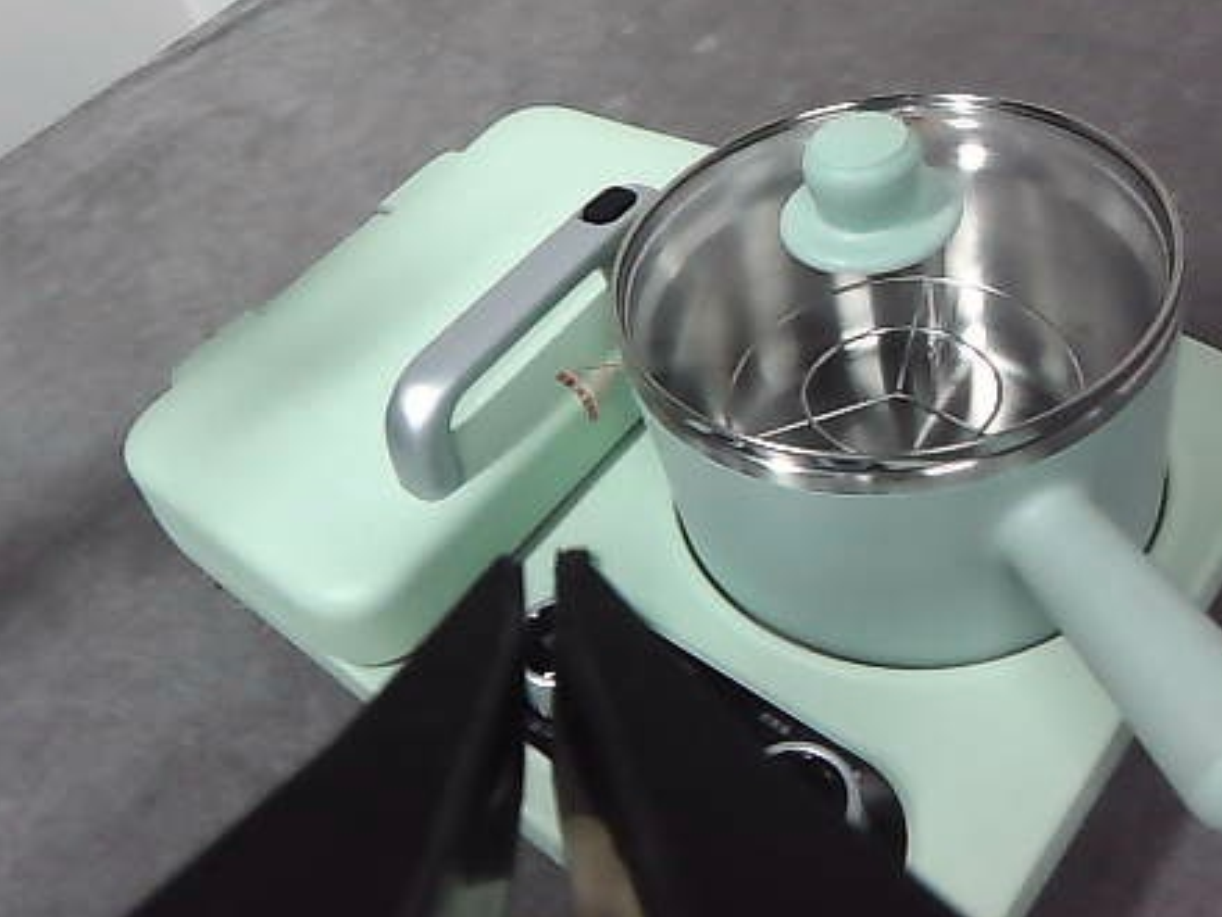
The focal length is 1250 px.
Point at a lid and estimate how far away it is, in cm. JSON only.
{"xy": [995, 218], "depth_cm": 38.9}
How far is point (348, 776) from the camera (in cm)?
8.2
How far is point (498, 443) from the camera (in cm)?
42.4
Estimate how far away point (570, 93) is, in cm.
76.3
